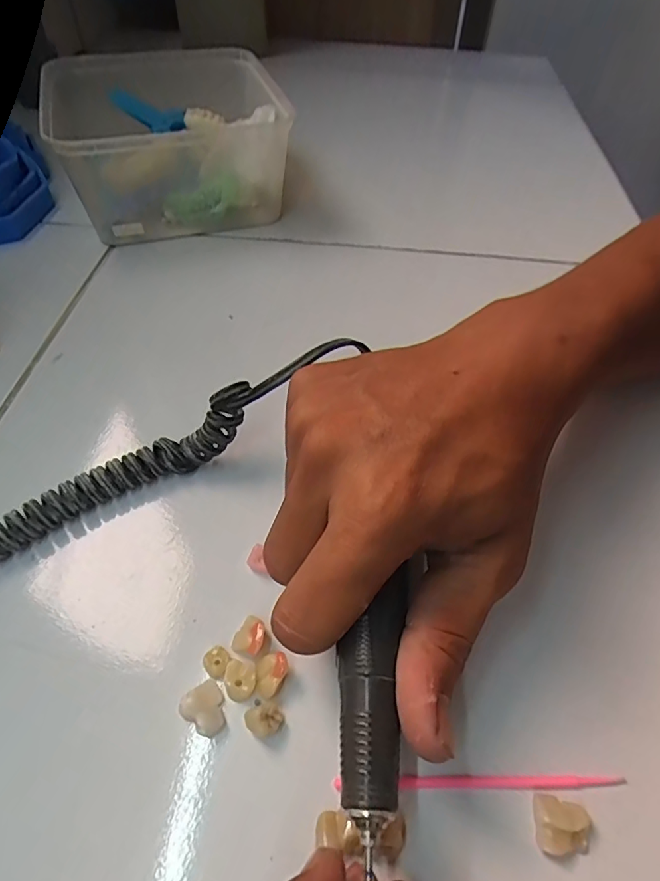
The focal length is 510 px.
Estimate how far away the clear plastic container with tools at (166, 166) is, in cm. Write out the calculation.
Endpoints: (39, 126), (291, 126)
Actual span ≈ 19.3 cm
Span in pixels = 291 − 39 = 252 px
Depth = focal length × actual span / span in pixels = 510 × 19.3 / 252 = 39.1 cm
